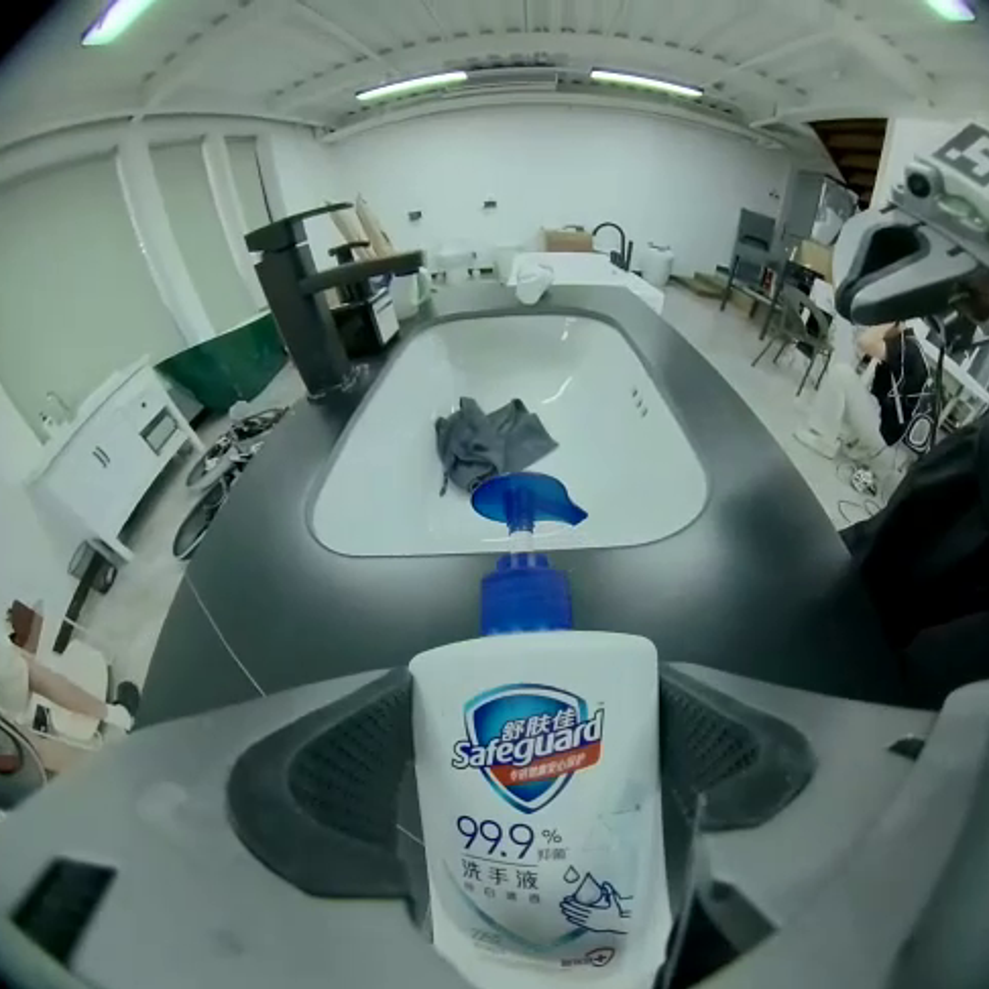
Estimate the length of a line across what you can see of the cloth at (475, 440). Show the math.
Physical size ≈ 15.0 cm
Endpoints: (441, 455), (537, 416)
Size in the image = √((537 − 441)² + (455 − 416)²) = 104 px
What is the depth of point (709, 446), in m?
0.218
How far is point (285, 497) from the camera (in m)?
0.199
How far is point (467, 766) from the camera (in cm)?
6.5
